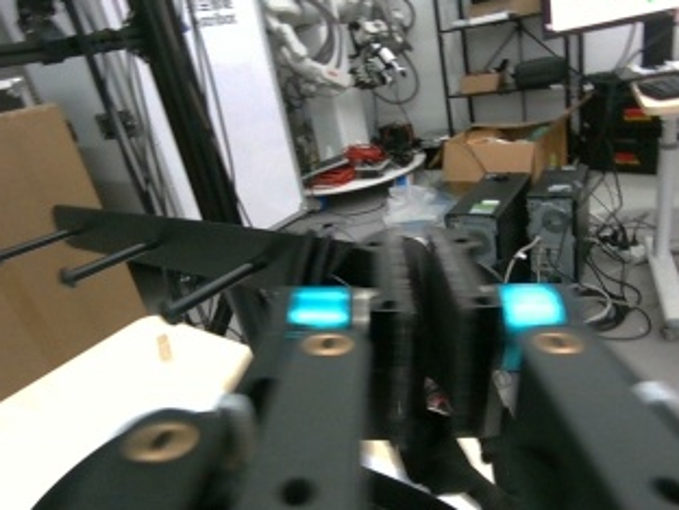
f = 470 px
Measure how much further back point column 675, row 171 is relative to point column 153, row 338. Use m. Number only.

0.80

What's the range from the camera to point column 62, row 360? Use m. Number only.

1.71

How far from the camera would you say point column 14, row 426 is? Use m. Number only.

0.46

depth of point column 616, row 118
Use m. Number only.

2.30

